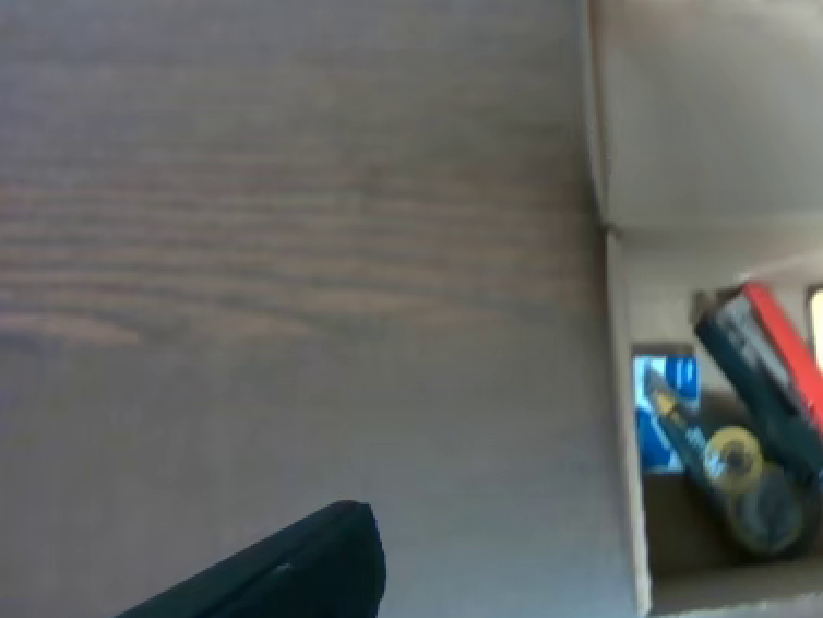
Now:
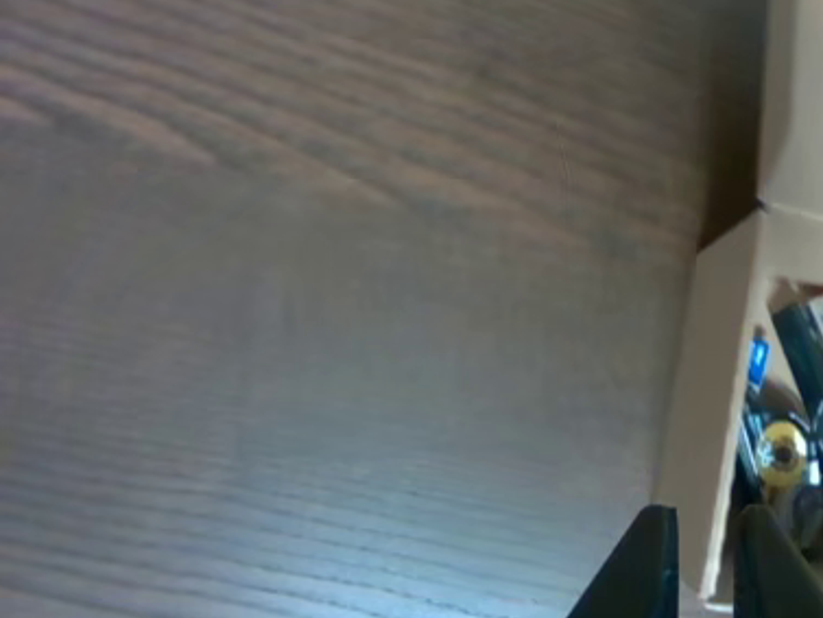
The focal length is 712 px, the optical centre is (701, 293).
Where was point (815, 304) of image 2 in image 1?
[732, 307]
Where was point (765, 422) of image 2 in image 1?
[707, 433]
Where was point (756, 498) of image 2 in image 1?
[720, 510]
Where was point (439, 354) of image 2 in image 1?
[388, 456]
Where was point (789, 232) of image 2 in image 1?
[657, 246]
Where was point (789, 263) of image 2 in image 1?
[679, 275]
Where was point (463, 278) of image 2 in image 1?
[394, 379]
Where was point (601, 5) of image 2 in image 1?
[463, 95]
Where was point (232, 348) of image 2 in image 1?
[196, 503]
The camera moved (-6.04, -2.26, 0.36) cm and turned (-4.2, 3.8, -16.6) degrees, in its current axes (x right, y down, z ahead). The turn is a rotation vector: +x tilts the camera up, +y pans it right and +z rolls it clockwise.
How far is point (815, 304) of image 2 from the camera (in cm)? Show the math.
Match in image 1: (732, 307)
Lens distortion: small
Without the rotation = (732, 307) rotated by (4.2, -3.8, 16.6) degrees = (688, 257)
Parallax in x = 688 - 815 = -127 px
Pixels from centre = 688 - 701 = -13 px
Depth = (focal length * move right - pixels from centre * move ahead) / parallax = (712 * (-6.04) - (-13) * 0.36) / (-127) = (-4300.48 - (-4.68)) / (-127) = -4295.8 / (-127) = 33.8 cm
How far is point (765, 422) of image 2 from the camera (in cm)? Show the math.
Match in image 1: (707, 433)
Lens distortion: small
Without the rotation = (707, 433) rotated by (4.2, -3.8, 16.6) degrees = (628, 370)
Parallax in x = 628 - 765 = -137 px
Pixels from centre = 628 - 701 = -73 px
Depth = (focal length * move right - pixels from centre * move ahead) / parallax = (712 * (-6.04) - (-73) * 0.36) / (-137) = (-4300.48 - (-26.28)) / (-137) = -4274.2 / (-137) = 31.2 cm
